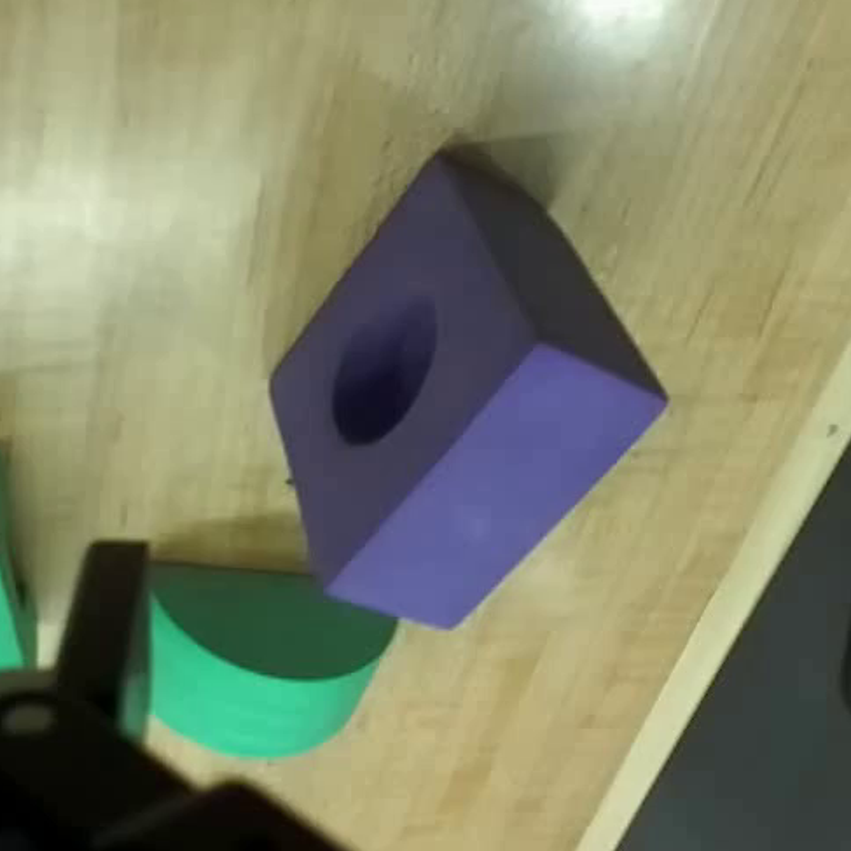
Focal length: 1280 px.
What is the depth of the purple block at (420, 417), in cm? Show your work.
Real size ≈ 8.8 cm
Edges: (306, 536), (577, 256)
Size in the image = sqrt((577 - 306)^2 + (536 - 256)^2) = 390 px
Distance from the camera = focal length * real size / size in the image = 1280 * 8.8 / 390 = 28.9 cm
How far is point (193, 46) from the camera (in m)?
0.275
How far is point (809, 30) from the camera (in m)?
0.299
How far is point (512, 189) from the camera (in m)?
0.310
